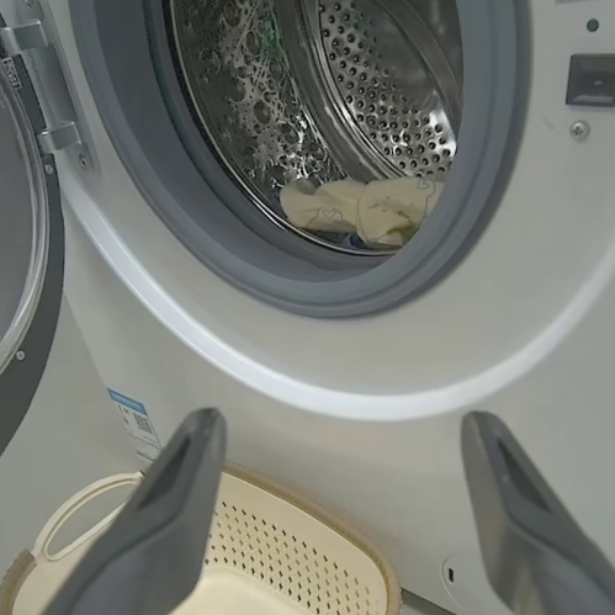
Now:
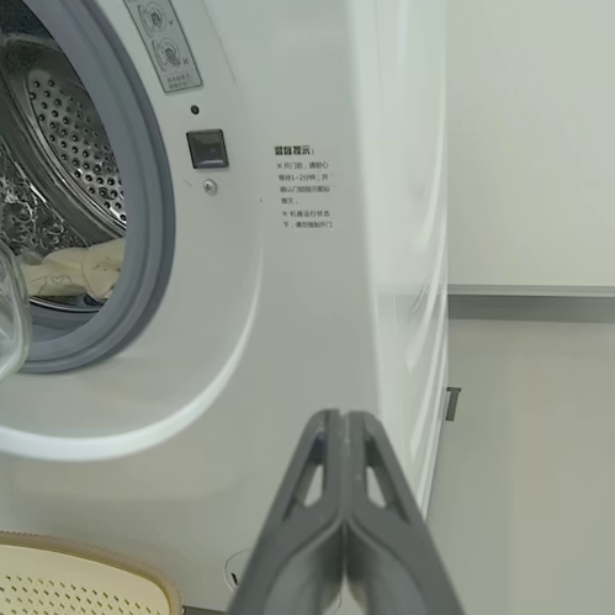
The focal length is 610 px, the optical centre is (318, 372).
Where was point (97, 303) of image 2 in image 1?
[370, 247]
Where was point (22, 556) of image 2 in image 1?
[241, 489]
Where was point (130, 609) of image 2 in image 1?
[336, 573]
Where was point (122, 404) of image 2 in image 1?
[381, 365]
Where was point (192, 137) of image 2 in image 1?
[578, 62]
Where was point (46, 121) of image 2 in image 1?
[329, 37]
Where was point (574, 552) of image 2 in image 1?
out of view
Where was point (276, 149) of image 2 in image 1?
out of view
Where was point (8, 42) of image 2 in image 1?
out of view
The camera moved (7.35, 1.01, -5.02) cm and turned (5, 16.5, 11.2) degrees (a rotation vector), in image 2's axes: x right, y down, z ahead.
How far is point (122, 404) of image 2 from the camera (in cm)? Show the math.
In image 1: (381, 365)
Lens distortion: small
Without the rotation = (381, 365) rotated by (-5, -16.5, -11.2) degrees = (207, 424)
Disparity in x = 207 - 122 = 85 px
Pixels from centre = 207 - 318 = -111 px
Depth = (focal length × move right - pixels from centre × move ahead) / disparity = (610 × 7.35 - (-111) × (-5.02)) / 85 = (4483.5 - 557.22) / 85 = 3926.28 / 85 = 46.2 cm
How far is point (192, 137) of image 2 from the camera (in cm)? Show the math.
In image 1: (578, 62)
Lens distortion: small
Without the rotation = (578, 62) rotated by (-5, -16.5, -11.2) degrees = (331, 119)
Disparity in x = 331 - 192 = 139 px
Pixels from centre = 331 - 318 = 13 px
Depth = (focal length × move right - pixels from centre × move ahead) / disparity = (610 × 7.35 - 13 × (-5.02)) / 139 = (4483.5 - (-65.26)) / 139 = 4548.76 / 139 = 32.7 cm
